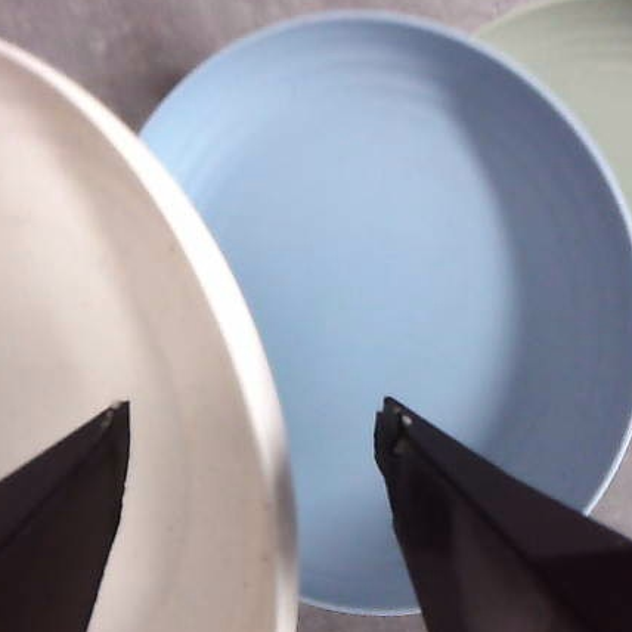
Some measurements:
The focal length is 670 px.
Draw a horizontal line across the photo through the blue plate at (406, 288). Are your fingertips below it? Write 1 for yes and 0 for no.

1

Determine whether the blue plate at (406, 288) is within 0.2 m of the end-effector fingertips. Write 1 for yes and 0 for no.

1

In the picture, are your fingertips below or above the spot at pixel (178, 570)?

above

